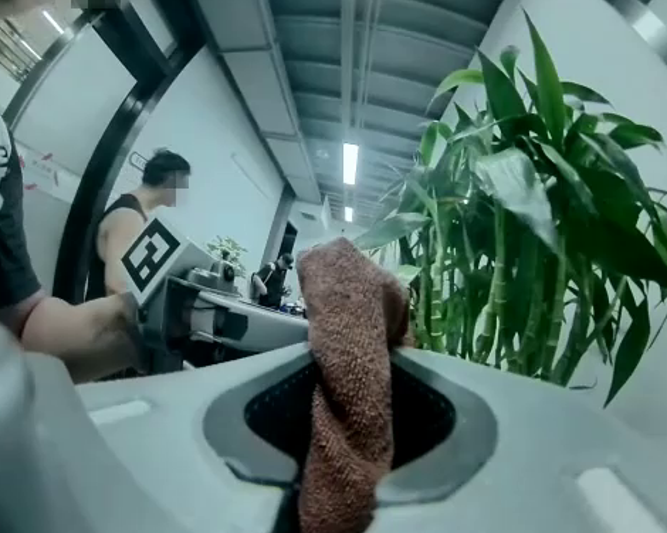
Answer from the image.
> Find the depth of the spot at pixel (298, 125). (Unit: centimetres) Format: JSON
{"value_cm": 239}
> Find the depth of the spot at pixel (213, 122). (Unit: centimetres) Format: JSON
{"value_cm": 207}
> Find the depth of the spot at pixel (215, 182). (Unit: centimetres) Format: JSON
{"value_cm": 248}
> Find the depth of the spot at pixel (186, 227). (Unit: centimetres) Format: JSON
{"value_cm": 224}
> Find the depth of the spot at pixel (287, 101). (Unit: centimetres) Format: JSON
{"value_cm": 189}
> Find the depth of the spot at pixel (327, 230). (Unit: centimetres) Format: JSON
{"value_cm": 462}
> If I'm looking through this camera, how far away is the spot at pixel (409, 48), in centimetres? Format: JSON
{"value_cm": 123}
> How distant is the spot at pixel (327, 230) from the spot at pixel (409, 48), in centimetres? Format: JSON
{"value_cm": 364}
